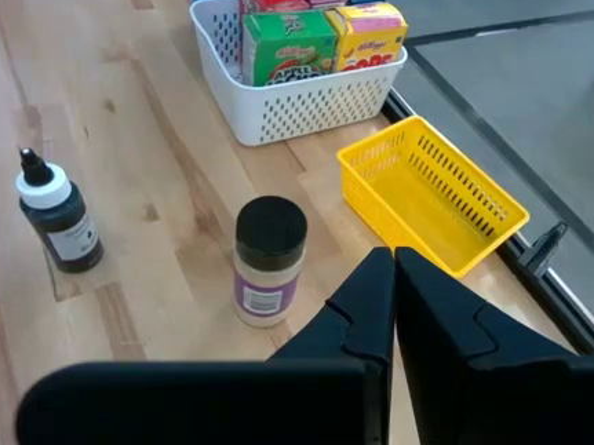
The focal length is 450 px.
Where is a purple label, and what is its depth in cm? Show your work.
Pixel: (262, 301)
Edge pixels: (235, 294), (293, 296)
Size in the image = √((293 − 235)² + (296 − 294)²) = 58 px
Real size ≈ 4.1 cm
Distance from the camera = focal length × real size / size in the image = 450 × 4.1 / 58 = 31.8 cm
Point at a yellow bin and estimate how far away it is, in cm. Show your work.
Pixel: (437, 210)
Edge pixels: (360, 140), (486, 254)
Size in the image = √((486 − 360)² + (254 − 140)²) = 170 px
Real size ≈ 16.2 cm
Distance from the camera = focal length × real size / size in the image = 450 × 16.2 / 170 = 42.9 cm
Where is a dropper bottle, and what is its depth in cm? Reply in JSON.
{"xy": [51, 201], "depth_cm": 28.0}
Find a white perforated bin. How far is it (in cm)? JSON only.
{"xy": [281, 112], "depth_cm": 42.5}
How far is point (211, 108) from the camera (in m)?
0.481
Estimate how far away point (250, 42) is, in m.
0.382
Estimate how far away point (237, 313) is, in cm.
35.2
